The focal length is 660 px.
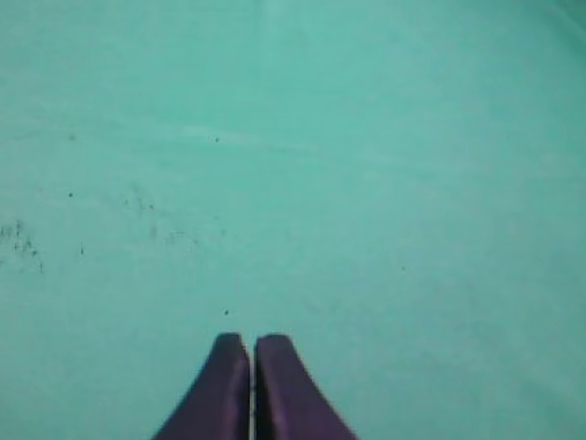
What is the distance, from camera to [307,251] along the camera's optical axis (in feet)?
1.084

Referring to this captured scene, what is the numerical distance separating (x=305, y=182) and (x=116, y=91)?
151 mm

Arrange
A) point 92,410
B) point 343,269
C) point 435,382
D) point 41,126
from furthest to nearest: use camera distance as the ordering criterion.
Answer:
point 41,126, point 343,269, point 435,382, point 92,410

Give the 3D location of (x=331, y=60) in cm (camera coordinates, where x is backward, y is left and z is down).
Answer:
(-48.0, -2.8, -11.7)

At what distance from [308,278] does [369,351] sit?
0.155ft

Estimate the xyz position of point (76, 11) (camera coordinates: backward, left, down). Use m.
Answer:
(-0.513, 0.172, -0.166)

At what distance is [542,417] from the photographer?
0.892 ft

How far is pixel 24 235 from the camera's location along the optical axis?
324 mm

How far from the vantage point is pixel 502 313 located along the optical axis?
1.017 ft

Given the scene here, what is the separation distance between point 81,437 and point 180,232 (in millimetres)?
116

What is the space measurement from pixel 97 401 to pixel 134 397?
0.014 metres

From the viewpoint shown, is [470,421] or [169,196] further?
[169,196]

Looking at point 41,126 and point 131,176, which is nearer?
point 131,176

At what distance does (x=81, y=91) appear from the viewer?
0.427 metres

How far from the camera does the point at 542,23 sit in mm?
548

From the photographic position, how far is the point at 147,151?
15.03 inches

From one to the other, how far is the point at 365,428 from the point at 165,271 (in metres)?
0.116

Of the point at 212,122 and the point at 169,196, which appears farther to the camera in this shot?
the point at 212,122

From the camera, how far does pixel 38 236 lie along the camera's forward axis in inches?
12.74

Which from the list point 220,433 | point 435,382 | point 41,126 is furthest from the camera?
point 41,126

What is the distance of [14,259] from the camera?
0.311 m

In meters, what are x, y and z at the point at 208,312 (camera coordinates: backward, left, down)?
(-0.297, 0.038, 0.041)

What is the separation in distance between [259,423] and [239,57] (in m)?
0.405
